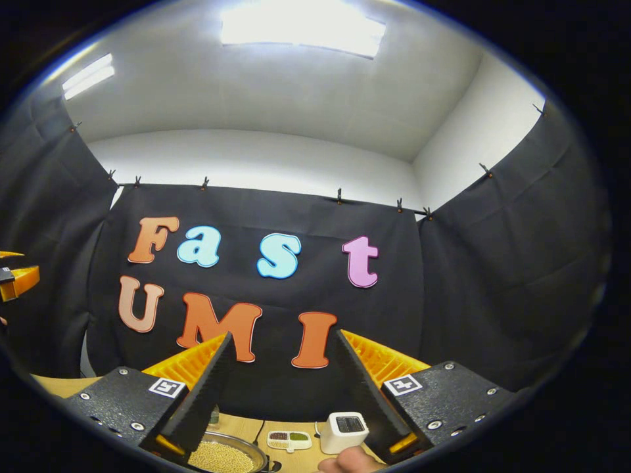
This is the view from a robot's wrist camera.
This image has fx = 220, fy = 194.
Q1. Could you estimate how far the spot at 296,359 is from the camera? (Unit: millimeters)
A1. 694mm.

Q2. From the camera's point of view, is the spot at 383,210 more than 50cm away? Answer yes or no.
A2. Yes.

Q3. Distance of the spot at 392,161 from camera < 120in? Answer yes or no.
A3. Yes.

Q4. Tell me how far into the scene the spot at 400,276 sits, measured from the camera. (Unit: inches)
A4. 36.1in.

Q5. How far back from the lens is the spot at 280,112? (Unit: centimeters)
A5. 168.0cm.

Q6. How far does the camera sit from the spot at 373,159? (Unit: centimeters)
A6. 205.1cm.

